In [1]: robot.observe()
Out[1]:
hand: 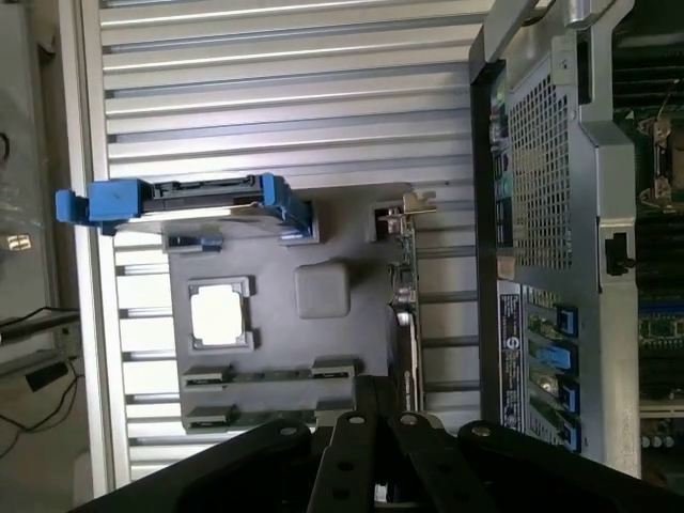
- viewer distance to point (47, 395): 133.9 centimetres
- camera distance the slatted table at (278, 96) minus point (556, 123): 14.3 centimetres
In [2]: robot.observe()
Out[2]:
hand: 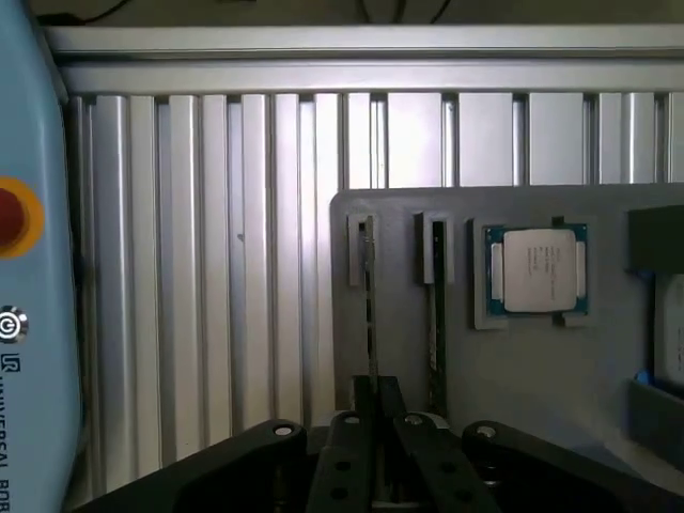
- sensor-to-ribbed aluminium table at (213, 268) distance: 23.5 centimetres
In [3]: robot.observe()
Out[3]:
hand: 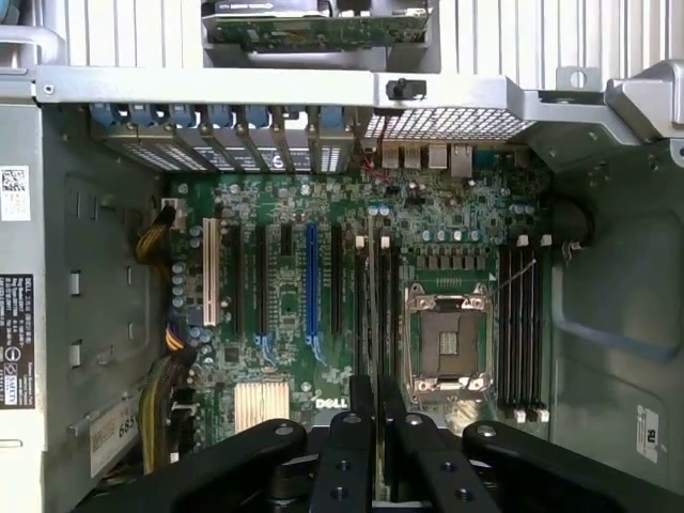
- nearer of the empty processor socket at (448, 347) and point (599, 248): point (599, 248)
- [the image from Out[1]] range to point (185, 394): 37.4 centimetres
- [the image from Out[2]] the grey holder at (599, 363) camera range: 22.6 centimetres
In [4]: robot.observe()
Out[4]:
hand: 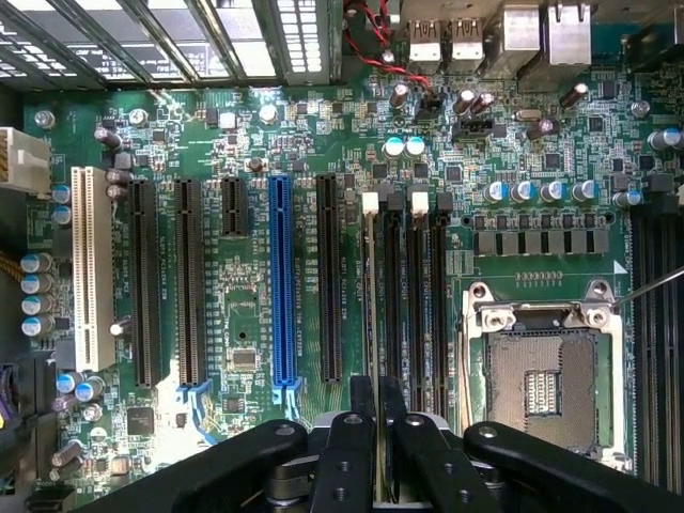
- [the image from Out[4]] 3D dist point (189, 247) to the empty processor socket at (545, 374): 16.9 centimetres
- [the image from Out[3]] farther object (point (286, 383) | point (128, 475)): point (286, 383)
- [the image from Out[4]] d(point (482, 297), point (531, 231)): 3.7 centimetres
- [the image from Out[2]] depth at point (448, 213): 22.4 centimetres
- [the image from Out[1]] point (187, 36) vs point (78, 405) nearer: point (187, 36)
